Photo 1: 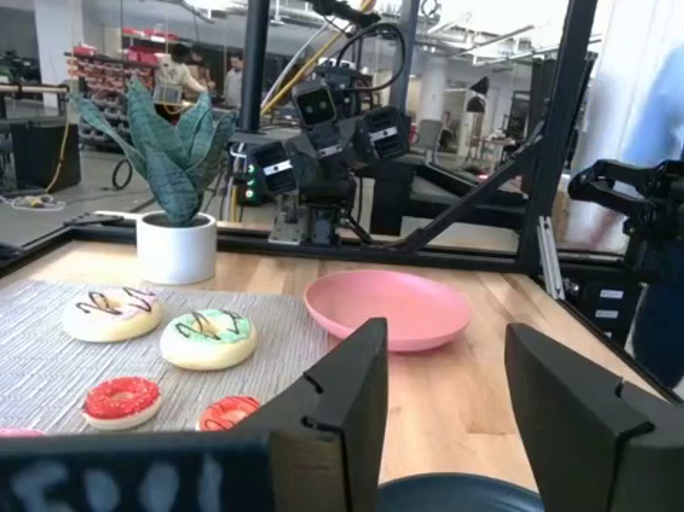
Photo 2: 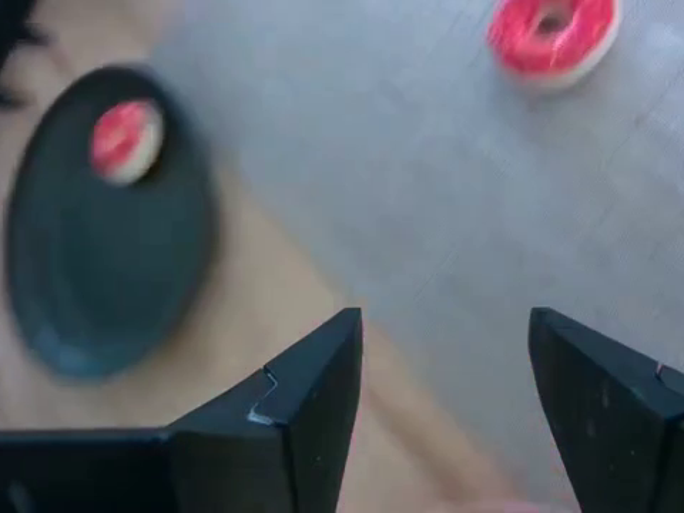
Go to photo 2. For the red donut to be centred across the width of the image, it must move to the left.
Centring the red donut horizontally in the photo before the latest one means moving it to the right.
